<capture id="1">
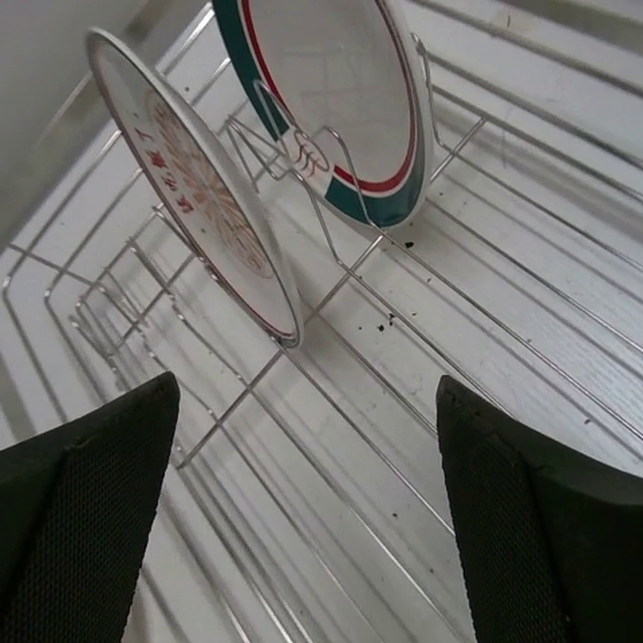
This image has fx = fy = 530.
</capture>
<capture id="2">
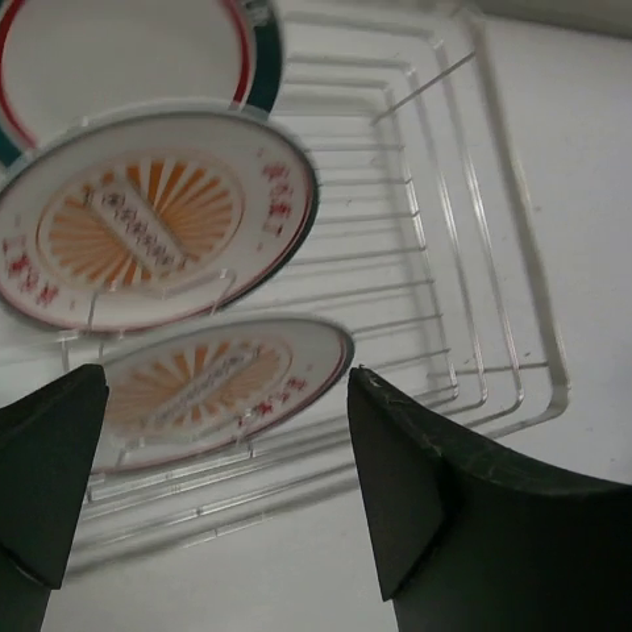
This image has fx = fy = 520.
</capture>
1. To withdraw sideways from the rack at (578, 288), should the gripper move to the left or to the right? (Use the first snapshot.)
Left
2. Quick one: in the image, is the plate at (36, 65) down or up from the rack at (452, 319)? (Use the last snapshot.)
Up
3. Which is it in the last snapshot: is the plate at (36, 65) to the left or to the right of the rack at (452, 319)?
Left
